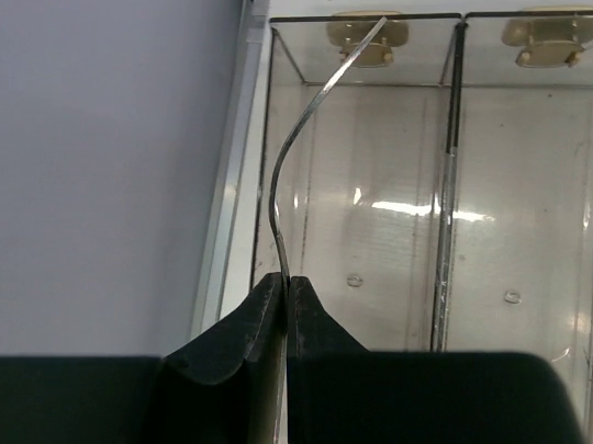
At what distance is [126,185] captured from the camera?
0.626 ft

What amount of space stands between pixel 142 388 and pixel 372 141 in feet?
0.702

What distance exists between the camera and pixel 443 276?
21.7 cm

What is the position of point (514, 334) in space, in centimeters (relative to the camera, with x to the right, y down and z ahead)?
(10.9, 5.6, 20.9)

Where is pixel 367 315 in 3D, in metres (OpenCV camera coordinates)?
(0.038, 0.050, 0.226)

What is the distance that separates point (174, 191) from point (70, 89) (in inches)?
3.15

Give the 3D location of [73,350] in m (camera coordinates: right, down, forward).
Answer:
(-0.089, 0.051, 0.169)

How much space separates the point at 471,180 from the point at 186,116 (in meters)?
0.152

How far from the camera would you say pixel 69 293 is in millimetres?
159

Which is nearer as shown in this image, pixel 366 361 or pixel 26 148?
pixel 366 361

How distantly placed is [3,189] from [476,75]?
0.209 m

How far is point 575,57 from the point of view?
0.642 ft

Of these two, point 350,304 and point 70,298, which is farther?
point 350,304

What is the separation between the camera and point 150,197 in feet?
0.681

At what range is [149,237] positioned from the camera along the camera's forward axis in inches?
8.23

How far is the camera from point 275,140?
0.238 meters

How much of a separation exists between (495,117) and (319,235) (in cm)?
11.0

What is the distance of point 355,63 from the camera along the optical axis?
0.223m

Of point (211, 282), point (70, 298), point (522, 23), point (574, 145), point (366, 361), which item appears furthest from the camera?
point (211, 282)

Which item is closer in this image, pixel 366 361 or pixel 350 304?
pixel 366 361

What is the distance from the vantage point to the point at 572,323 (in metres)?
0.203

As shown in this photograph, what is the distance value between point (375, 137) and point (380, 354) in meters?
0.209

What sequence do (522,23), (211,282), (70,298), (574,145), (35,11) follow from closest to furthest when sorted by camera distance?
(35,11)
(70,298)
(522,23)
(574,145)
(211,282)
